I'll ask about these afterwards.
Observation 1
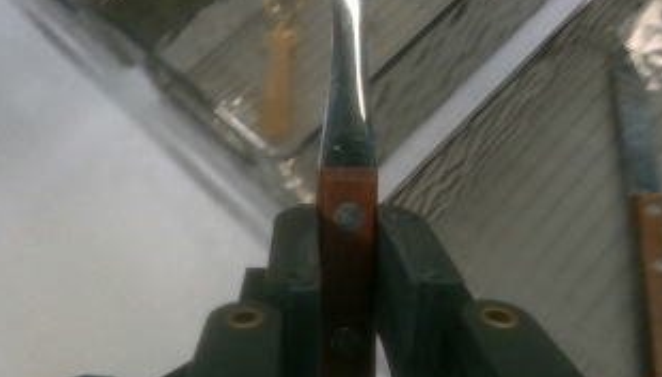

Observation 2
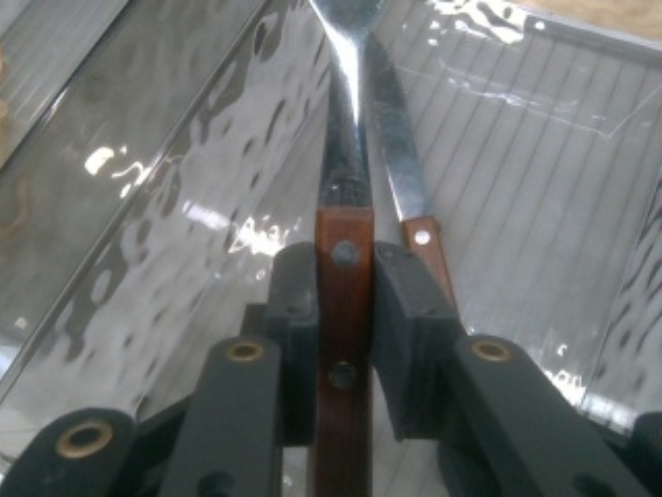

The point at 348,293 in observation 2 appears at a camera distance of 8.5 centimetres.
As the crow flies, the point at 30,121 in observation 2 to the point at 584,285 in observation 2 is 27.5 centimetres.
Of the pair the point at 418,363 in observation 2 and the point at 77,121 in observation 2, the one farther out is the point at 77,121 in observation 2.
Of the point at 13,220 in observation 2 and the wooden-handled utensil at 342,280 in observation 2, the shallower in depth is the wooden-handled utensil at 342,280 in observation 2.
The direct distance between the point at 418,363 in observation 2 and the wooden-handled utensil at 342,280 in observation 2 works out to 2.1 centimetres.
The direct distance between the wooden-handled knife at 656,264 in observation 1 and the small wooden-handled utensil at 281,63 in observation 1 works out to 22.9 centimetres.
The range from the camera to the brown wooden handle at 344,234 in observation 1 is 8.5 centimetres.
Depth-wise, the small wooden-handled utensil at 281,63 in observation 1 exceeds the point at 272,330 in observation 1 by 23.5 centimetres.
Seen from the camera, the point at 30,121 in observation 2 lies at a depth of 22.6 centimetres.
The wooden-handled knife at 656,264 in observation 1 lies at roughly 22.0 centimetres from the camera.
